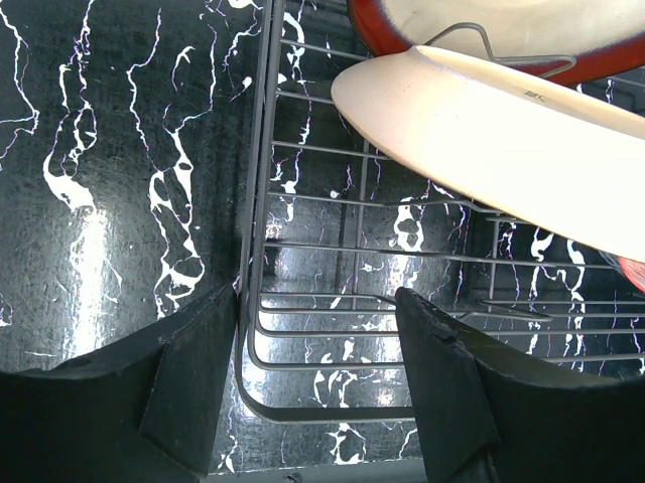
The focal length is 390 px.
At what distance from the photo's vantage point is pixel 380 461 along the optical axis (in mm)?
298

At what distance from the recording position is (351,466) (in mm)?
292

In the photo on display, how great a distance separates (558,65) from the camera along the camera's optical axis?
258 millimetres

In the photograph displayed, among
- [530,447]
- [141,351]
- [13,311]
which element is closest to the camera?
[530,447]

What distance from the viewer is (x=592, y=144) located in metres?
0.126

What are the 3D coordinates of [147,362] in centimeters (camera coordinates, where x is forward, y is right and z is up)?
(7.6, -3.4, -2.3)

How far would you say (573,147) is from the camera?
126mm

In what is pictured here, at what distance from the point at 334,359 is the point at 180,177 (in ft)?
0.523

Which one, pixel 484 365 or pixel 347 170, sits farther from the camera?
pixel 347 170

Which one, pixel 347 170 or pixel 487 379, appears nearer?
pixel 487 379

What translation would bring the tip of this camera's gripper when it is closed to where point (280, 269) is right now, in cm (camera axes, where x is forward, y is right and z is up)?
(11.2, -2.7, 0.3)

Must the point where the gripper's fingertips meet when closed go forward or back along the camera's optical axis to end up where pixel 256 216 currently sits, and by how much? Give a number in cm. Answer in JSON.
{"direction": "forward", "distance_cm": 9.2}

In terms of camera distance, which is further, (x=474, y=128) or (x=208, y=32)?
(x=208, y=32)

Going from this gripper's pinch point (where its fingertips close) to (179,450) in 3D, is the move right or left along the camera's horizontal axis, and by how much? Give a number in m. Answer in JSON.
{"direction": "left", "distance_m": 0.031}

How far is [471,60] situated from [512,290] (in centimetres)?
18.9

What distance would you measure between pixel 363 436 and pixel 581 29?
0.303m

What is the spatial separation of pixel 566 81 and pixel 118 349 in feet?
1.010

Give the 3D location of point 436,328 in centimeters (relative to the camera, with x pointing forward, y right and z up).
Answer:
(10.3, 3.0, -2.2)

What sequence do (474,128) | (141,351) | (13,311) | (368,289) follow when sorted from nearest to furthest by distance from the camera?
(141,351), (474,128), (13,311), (368,289)

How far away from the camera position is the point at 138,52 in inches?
8.81

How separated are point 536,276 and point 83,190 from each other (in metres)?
0.340

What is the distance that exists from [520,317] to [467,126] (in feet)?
0.804

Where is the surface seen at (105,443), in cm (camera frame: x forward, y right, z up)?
(6.0, -3.4, -3.1)

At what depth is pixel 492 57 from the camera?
0.832 ft

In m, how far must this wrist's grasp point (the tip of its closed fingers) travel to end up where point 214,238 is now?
0.120

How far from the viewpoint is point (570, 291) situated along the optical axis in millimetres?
344

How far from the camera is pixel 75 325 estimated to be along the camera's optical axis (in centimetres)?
22.5
